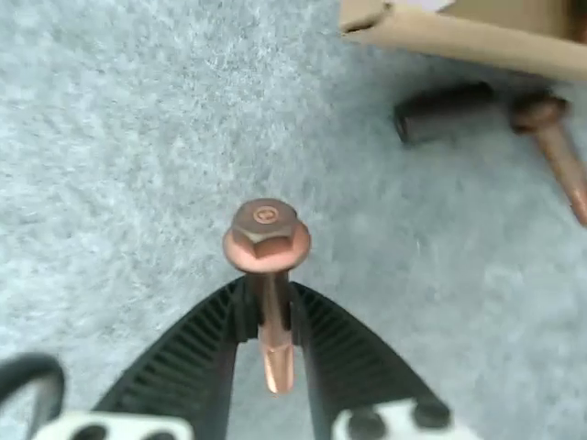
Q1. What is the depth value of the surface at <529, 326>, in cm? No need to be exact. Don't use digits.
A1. Twenty-two centimetres.

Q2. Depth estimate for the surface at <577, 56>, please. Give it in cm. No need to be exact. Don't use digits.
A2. Ten centimetres.

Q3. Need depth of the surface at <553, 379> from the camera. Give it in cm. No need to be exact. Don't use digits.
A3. Twenty-four centimetres.

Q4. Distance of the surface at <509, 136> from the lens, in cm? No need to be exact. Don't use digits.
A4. Eighteen centimetres.

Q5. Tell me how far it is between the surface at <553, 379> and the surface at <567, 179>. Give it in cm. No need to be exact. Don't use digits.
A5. Thirteen centimetres.

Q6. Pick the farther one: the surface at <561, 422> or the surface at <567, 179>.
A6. The surface at <561, 422>.

